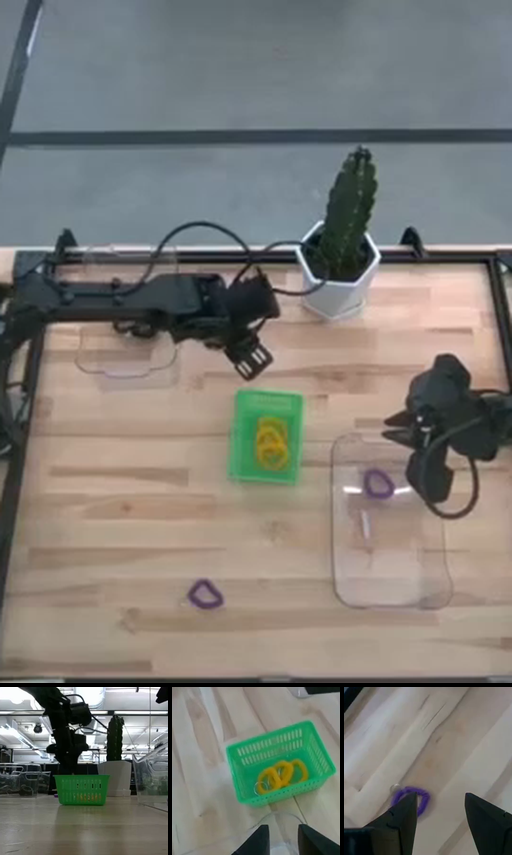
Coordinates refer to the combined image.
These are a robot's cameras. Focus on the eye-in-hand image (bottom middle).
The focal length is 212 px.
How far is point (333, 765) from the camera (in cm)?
31.4
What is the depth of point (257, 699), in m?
0.475
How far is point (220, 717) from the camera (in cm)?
46.9
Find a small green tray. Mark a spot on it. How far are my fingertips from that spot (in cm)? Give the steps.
Where the fingertips would meet: pixel (288, 835), depth ≈ 10.9 cm
Small green tray: pixel (249, 753), depth ≈ 37.6 cm
Forward = object depth - fingertip depth = 37.6 - 10.9 = 26.7 cm
Right of the fingertips ≈ -4.3 cm
Down from the fingertips ≈ -10.2 cm
Distance = sqrt(forward^2 + right^2 + down^2) = sqrt(26.7^2 + (-4.3)^2 + (-10.2)^2) = 28.9 cm
